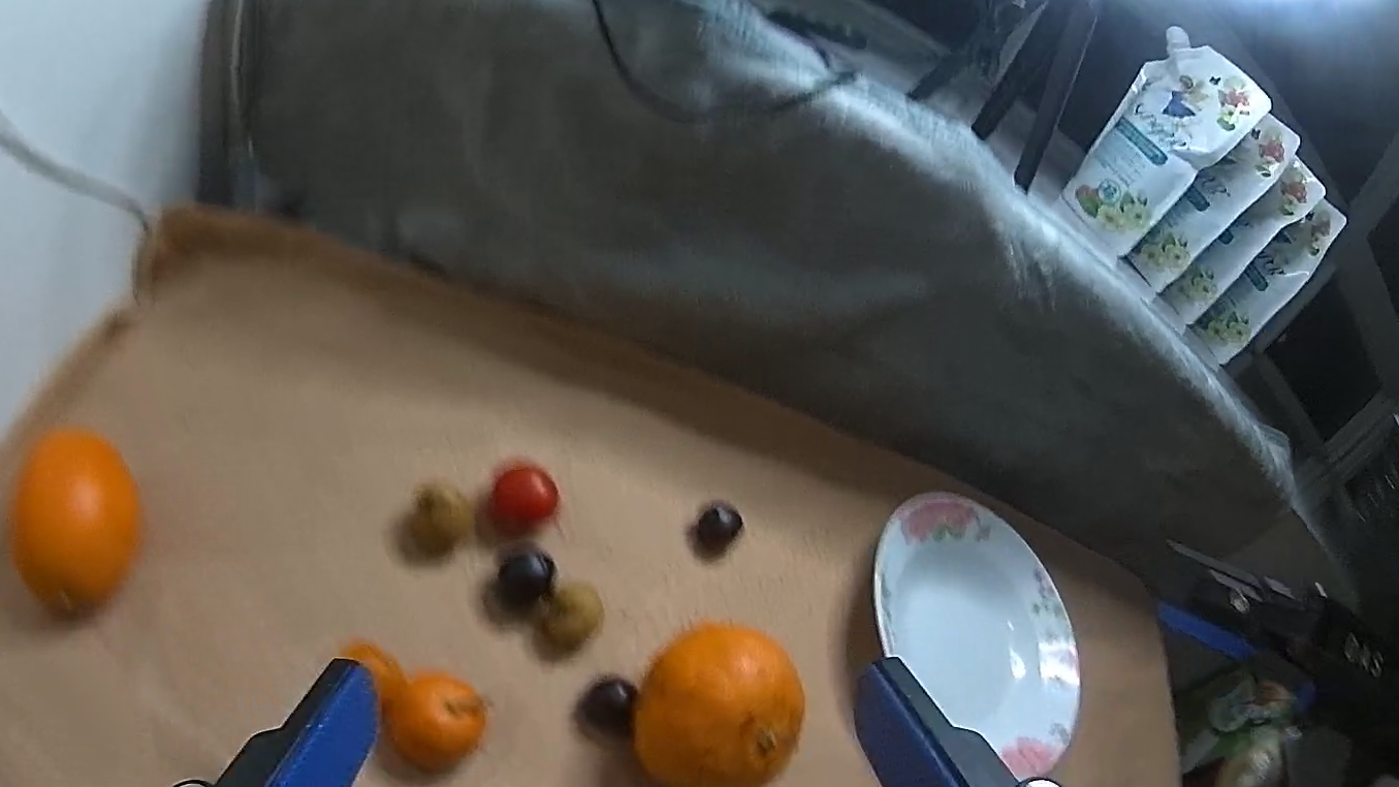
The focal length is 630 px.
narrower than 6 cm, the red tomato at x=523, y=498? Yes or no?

Yes.

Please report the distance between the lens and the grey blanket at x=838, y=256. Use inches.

10.3 in.

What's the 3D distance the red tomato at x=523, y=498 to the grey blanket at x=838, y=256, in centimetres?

17.5 cm.

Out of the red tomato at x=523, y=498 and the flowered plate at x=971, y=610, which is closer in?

The red tomato.

